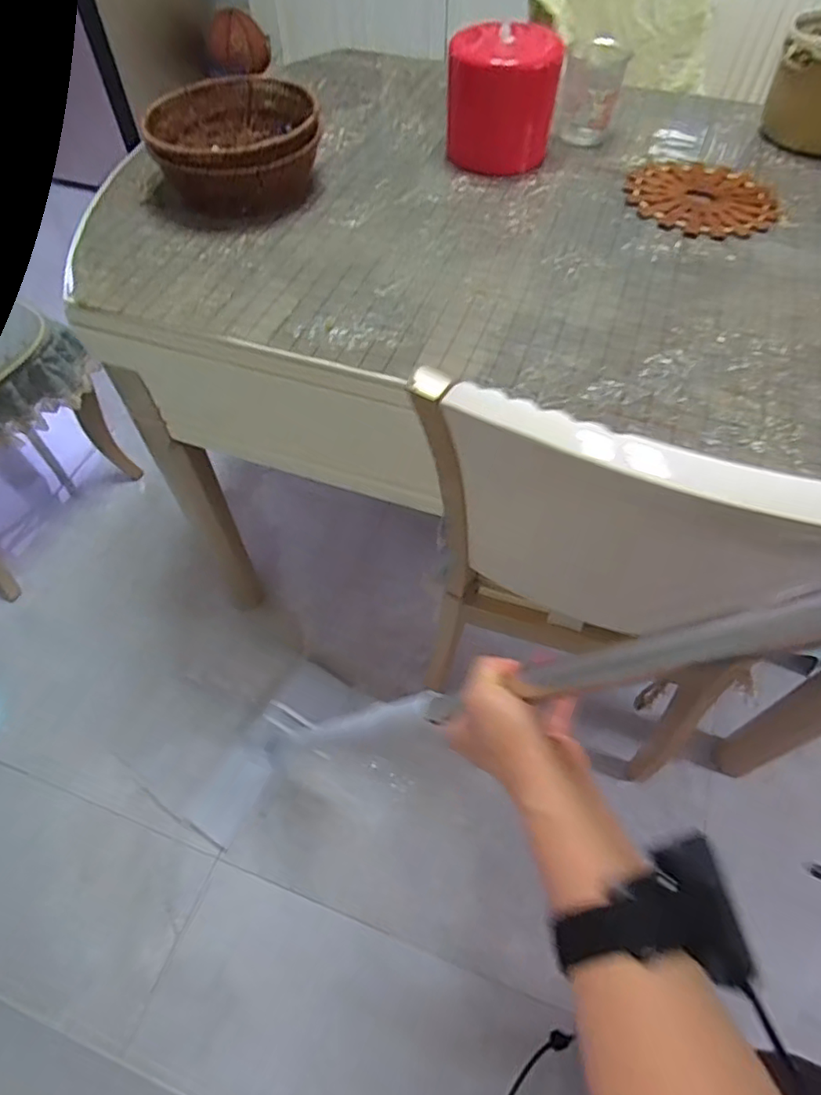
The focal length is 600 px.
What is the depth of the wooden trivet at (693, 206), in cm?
78.6
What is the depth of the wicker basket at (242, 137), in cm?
79.7
